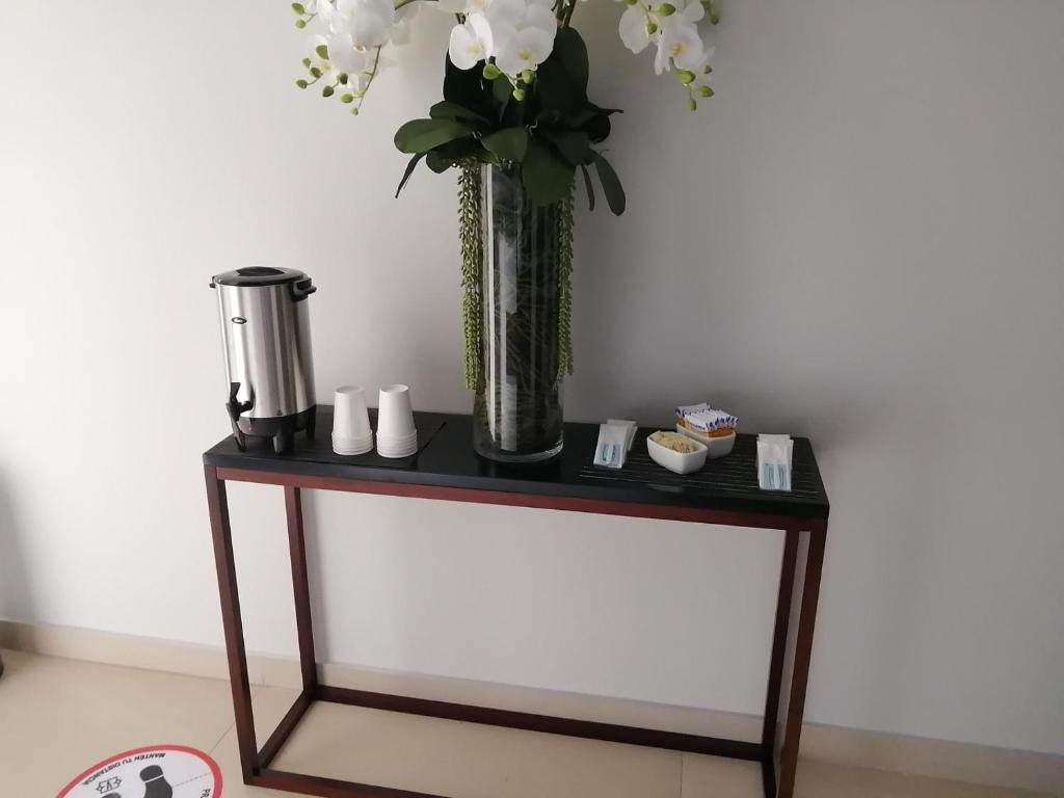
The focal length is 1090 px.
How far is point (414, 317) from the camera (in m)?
2.345
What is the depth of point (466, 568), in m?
2.523
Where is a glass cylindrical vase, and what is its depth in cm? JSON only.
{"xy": [521, 320], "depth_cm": 200.5}
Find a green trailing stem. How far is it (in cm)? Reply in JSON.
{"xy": [472, 268], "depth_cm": 202.7}
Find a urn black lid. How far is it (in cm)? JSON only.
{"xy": [258, 276], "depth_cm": 209.1}
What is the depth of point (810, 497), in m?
1.948
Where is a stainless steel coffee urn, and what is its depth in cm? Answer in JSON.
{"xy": [266, 353], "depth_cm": 209.1}
